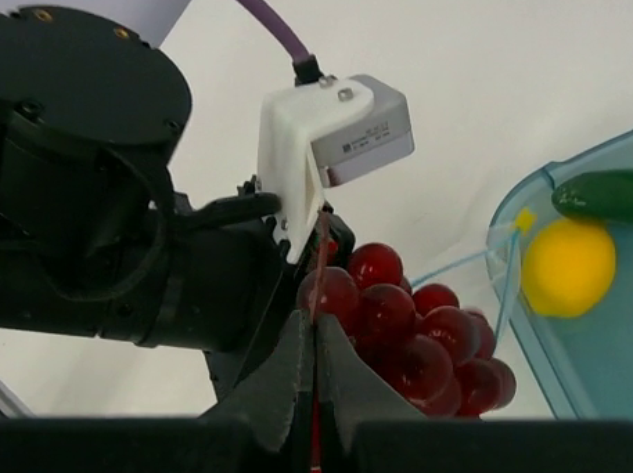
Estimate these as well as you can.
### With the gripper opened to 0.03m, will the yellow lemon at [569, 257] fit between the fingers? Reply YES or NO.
NO

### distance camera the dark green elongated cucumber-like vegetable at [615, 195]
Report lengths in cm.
Roughly 40cm

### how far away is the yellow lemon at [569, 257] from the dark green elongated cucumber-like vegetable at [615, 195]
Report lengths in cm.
Roughly 6cm

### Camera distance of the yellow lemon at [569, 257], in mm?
Roughly 416mm

